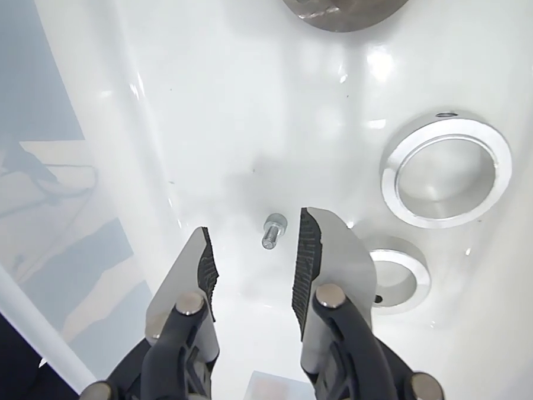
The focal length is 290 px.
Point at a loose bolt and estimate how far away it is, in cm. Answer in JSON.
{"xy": [273, 230], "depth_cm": 15.6}
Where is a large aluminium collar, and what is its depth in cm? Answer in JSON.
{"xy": [445, 168], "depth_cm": 12.2}
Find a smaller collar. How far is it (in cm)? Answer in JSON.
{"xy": [401, 277], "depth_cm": 16.4}
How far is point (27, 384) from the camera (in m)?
0.63
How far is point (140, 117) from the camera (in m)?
0.14
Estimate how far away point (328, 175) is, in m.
0.14
